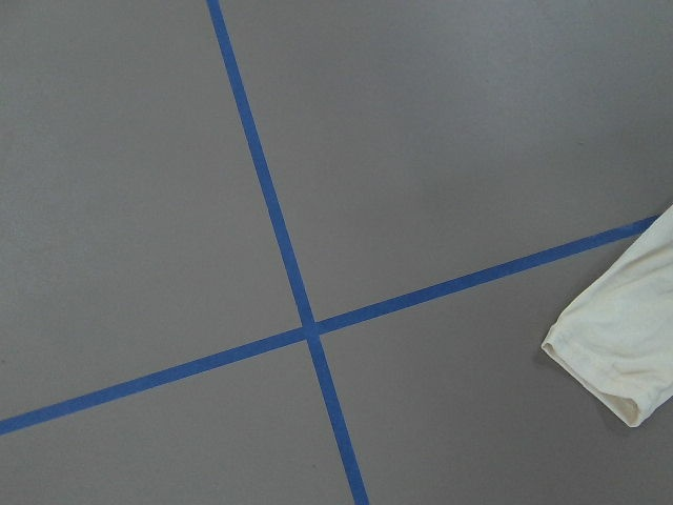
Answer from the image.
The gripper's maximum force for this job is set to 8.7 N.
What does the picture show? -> A grey surface with two crossing blue lines and a folded white cloth at the right edge.
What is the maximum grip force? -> 8.7 N
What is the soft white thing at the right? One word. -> Cloth
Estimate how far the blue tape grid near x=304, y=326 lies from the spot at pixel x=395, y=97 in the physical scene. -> 20.6 cm
